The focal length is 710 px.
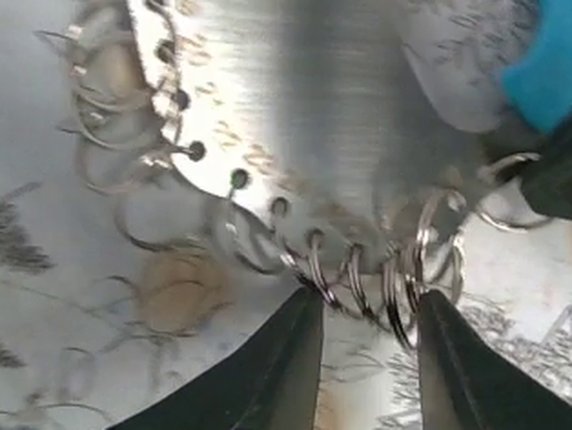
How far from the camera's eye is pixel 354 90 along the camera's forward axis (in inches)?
6.11

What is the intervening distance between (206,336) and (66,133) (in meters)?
0.048

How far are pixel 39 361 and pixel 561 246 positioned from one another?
0.395 ft

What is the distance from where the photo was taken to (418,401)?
162mm

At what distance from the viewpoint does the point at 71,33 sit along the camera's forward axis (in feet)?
0.462

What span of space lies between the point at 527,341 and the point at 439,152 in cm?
5.2

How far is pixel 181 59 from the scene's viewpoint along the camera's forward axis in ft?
0.479

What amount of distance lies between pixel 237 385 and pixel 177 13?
8.2 cm

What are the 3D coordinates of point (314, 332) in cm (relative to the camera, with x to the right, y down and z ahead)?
(0.5, 2.1, 13.0)

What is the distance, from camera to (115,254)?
0.145 meters

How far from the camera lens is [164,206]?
0.146 meters

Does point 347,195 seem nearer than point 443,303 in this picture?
No

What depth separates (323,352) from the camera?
6.06 inches

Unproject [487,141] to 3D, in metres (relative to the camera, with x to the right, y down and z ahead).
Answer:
(0.048, -0.018, 0.164)

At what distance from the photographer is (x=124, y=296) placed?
0.145 m

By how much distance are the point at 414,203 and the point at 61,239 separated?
7.4 centimetres

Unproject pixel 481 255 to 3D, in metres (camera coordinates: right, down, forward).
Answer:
(0.047, 0.010, 0.165)

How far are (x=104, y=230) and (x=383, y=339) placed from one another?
0.064 m

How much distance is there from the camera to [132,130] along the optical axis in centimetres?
14.4

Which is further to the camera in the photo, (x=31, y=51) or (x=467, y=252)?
(x=467, y=252)

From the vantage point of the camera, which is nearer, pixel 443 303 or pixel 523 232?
pixel 443 303
